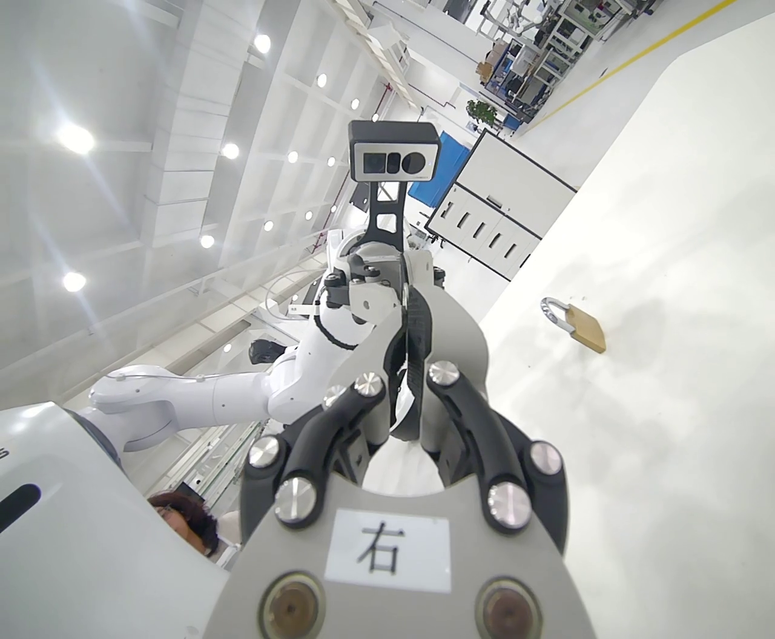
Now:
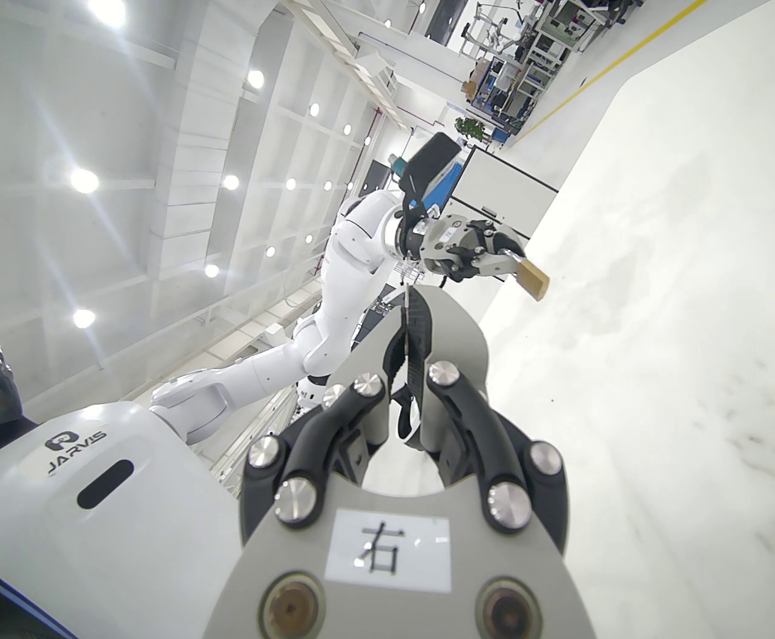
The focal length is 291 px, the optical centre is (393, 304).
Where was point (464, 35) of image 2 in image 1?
[483, 13]
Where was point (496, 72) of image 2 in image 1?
[514, 56]
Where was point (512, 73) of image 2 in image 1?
[530, 58]
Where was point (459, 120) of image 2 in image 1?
[471, 102]
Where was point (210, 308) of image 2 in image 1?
[204, 279]
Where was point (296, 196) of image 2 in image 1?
[298, 170]
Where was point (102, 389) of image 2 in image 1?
[89, 357]
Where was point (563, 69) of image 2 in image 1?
[584, 58]
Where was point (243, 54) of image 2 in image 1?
[251, 16]
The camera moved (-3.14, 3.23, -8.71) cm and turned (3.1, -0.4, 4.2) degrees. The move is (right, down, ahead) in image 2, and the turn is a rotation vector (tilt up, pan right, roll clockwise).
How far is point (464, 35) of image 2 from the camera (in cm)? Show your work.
Same point in image 1: (483, 13)
Lens distortion: too large to triangulate
Depth ~ 518.6 cm
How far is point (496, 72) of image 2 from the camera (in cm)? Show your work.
Same point in image 1: (514, 56)
Lens distortion: too large to triangulate
Depth ~ 521.7 cm
